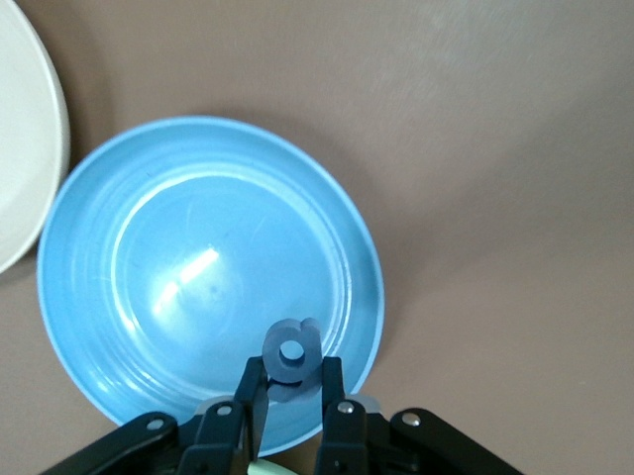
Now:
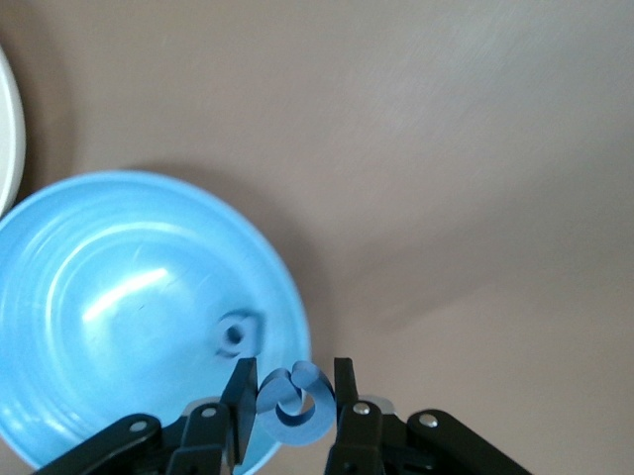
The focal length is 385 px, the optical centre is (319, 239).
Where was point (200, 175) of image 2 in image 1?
[241, 117]
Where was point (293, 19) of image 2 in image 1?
out of view
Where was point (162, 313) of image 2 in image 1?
[225, 266]
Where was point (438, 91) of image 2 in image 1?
out of view
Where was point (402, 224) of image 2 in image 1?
[459, 128]
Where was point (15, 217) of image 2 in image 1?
[70, 187]
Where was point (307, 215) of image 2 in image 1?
[356, 138]
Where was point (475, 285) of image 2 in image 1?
[548, 181]
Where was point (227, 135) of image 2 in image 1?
[261, 69]
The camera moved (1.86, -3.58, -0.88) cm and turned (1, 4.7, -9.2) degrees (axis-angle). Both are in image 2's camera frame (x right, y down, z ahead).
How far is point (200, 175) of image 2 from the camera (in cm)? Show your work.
In image 1: (241, 117)
Lens distortion: small
Corrected for the turn = (241, 117) rotated by (-1, -4.7, 9.2) degrees = (229, 109)
Shift in y = 109 - 175 = -66 px
Pixels from centre = 109 - 239 = -130 px
Depth = (focal length × move down - pixels from centre × move ahead) / shift = (385 × (-3.58) - (-130) × (-0.88)) / (-66) = (-1378.3 - 114.4) / (-66) = -1492.7 / (-66) = 22.6 cm
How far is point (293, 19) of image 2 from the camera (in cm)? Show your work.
In image 1: out of view, so can't triangulate
Estimated depth ≈ 20.7 cm
